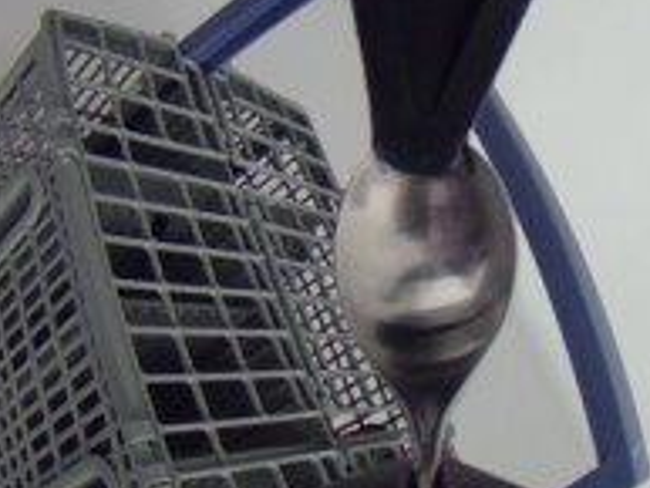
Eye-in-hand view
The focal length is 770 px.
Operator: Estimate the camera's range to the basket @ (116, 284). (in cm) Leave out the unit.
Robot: 20.7
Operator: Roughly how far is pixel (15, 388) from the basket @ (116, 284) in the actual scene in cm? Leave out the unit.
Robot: 6.2
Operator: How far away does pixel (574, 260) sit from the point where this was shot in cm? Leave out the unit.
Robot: 19.7
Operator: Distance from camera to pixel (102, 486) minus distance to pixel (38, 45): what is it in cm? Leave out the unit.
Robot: -4.3
